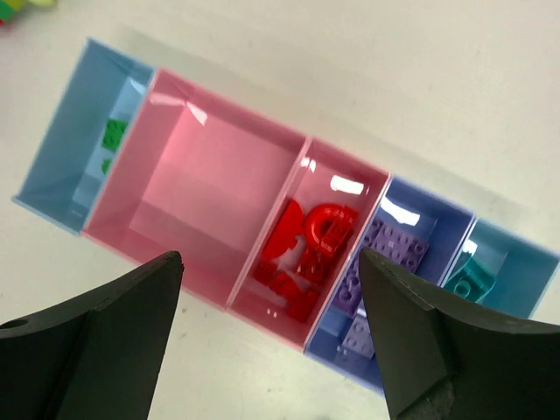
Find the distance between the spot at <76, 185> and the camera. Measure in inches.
approx. 15.0 in

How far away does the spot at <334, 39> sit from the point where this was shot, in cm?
approx. 35.7 cm

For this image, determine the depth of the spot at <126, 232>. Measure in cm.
approx. 35.9 cm

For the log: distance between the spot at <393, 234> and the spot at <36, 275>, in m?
approx. 0.395 m

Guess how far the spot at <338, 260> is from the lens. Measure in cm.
approx. 32.2 cm

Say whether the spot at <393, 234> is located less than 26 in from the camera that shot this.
yes

